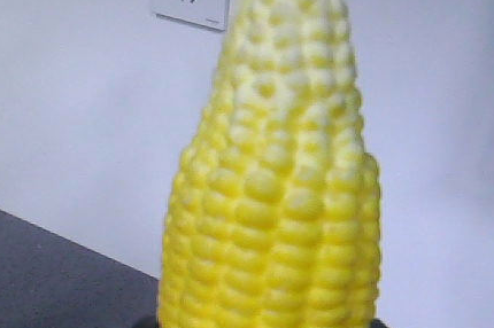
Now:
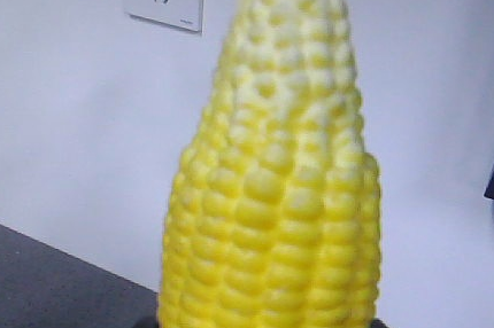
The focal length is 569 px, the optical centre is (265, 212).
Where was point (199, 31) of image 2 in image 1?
[224, 30]
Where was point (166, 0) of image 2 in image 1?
[192, 0]
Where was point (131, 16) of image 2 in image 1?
[157, 15]
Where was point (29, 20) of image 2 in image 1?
[55, 18]
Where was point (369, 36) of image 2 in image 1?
[393, 35]
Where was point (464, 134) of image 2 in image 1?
[486, 132]
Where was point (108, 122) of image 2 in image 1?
[132, 118]
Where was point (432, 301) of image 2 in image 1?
[450, 296]
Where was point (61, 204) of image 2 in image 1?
[82, 199]
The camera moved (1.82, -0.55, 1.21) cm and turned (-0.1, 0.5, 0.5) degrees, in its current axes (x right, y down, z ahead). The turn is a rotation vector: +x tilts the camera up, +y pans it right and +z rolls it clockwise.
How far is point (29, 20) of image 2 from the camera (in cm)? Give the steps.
In image 1: (55, 18)
Lens distortion: small
Corrected for the turn = (55, 18) rotated by (0.1, -0.5, -0.5) degrees = (48, 18)
Parallax in x = 48 - 29 = 19 px
Pixels from centre = 48 - 265 = -217 px
Depth = (focal length * move right - pixels from centre * move ahead) / parallax = (569 * 1.82 - (-217) * 1.21) / 19 = (1035.58 - (-262.57)) / 19 = 1298.15 / 19 = 68.3 cm
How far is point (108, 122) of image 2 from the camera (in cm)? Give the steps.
In image 1: (132, 118)
Lens distortion: small
Corrected for the turn = (132, 118) rotated by (0.1, -0.5, -0.5) degrees = (126, 118)
Parallax in x = 126 - 108 = 18 px
Pixels from centre = 126 - 265 = -139 px
Depth = (focal length * move right - pixels from centre * move ahead) / parallax = (569 * 1.82 - (-139) * 1.21) / 18 = (1035.58 - (-168.19)) / 18 = 1203.77 / 18 = 66.9 cm
